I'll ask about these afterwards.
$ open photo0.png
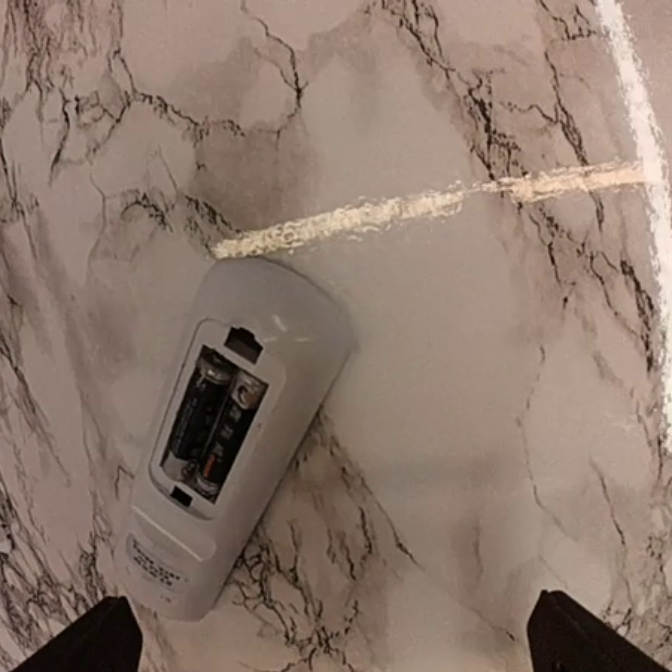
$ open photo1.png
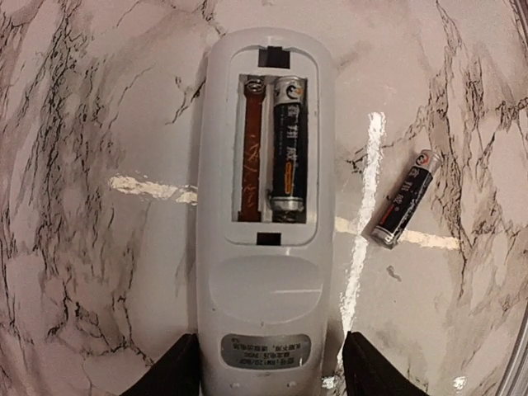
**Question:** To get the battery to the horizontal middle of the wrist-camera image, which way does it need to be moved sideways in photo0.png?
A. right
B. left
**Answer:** A.

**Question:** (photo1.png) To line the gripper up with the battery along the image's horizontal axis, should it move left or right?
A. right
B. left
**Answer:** A.

